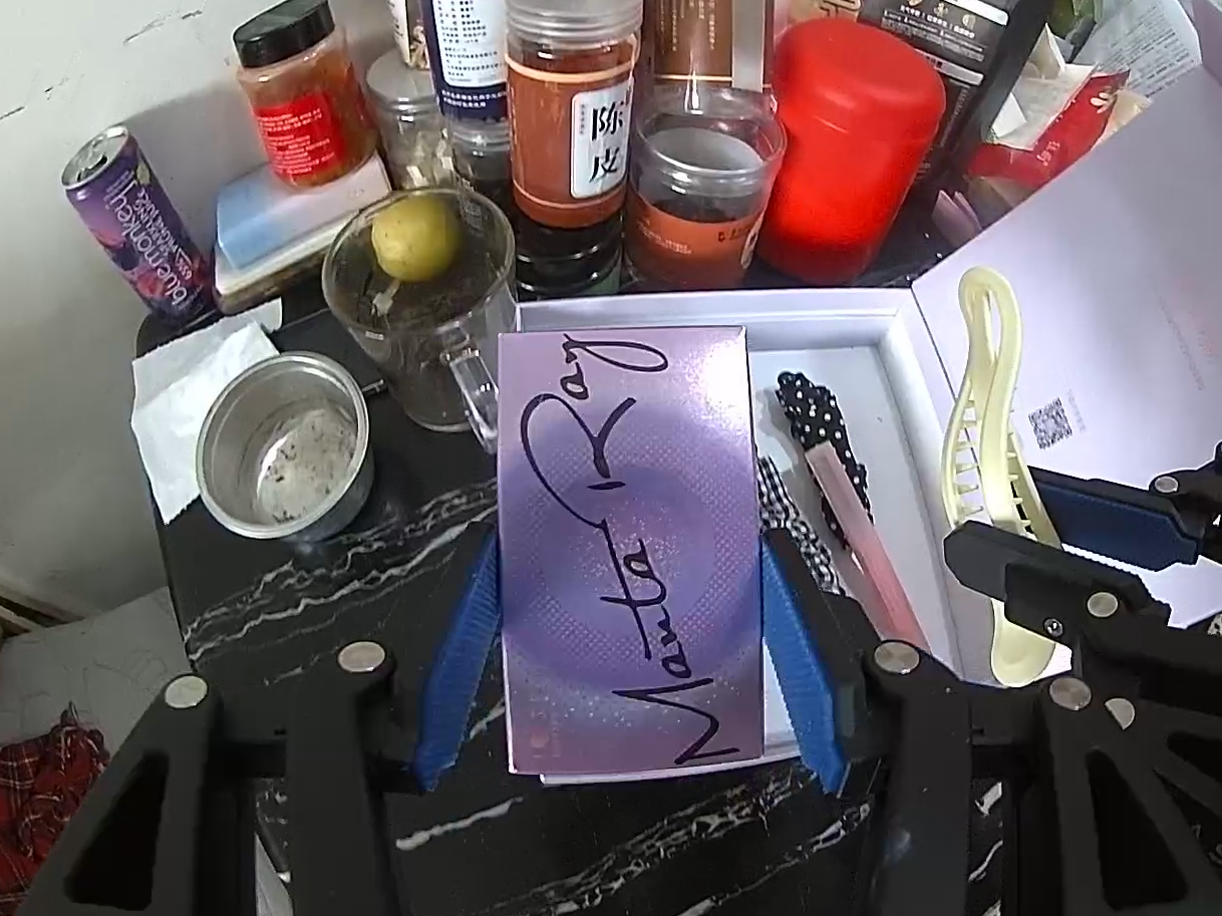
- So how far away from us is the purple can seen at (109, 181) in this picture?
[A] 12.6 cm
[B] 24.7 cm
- [B] 24.7 cm
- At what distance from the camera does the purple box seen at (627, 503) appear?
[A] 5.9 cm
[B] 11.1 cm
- [B] 11.1 cm
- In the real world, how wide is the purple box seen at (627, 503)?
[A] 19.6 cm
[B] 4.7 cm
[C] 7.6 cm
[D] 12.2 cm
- [B] 4.7 cm
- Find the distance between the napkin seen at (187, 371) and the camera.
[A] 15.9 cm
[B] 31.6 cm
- [B] 31.6 cm
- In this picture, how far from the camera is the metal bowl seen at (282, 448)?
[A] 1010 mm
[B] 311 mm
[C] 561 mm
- [B] 311 mm
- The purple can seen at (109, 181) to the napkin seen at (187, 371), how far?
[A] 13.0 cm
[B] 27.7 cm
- [A] 13.0 cm
